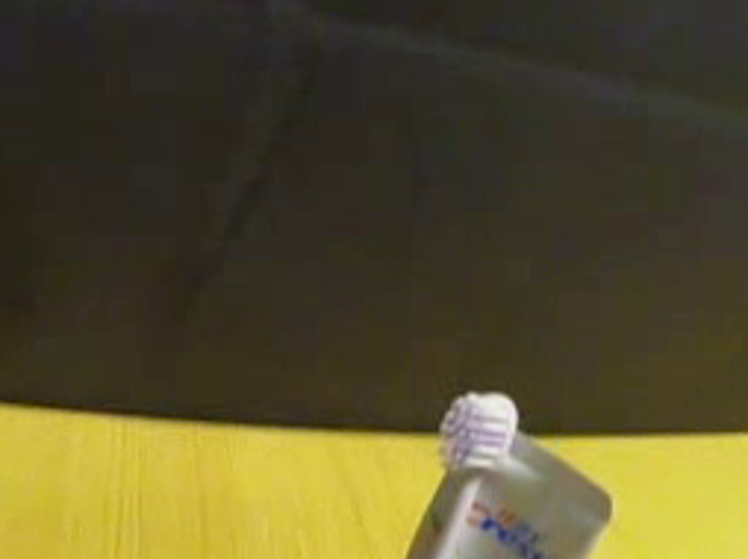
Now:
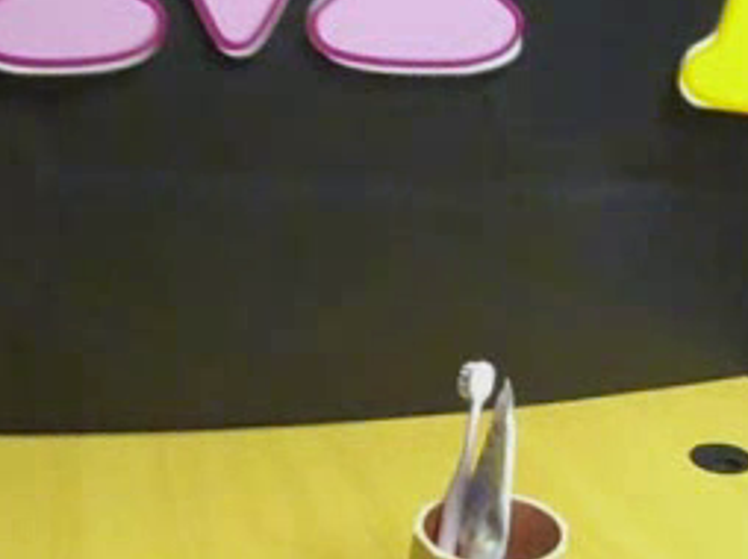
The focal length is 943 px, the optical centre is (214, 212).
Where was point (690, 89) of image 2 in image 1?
out of view
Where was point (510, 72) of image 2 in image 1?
out of view
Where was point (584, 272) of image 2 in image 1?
out of view
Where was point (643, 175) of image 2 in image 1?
out of view
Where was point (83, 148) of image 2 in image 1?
out of view
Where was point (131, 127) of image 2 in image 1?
out of view
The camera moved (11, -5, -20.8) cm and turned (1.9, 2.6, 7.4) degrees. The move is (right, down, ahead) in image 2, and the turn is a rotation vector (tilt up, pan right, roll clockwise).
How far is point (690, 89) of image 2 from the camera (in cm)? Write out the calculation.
In image 1: out of view, so can't triangulate
Estimated depth ≈ 63.3 cm
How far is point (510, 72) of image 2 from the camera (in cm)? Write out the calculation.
In image 1: out of view, so can't triangulate
Estimated depth ≈ 61.0 cm
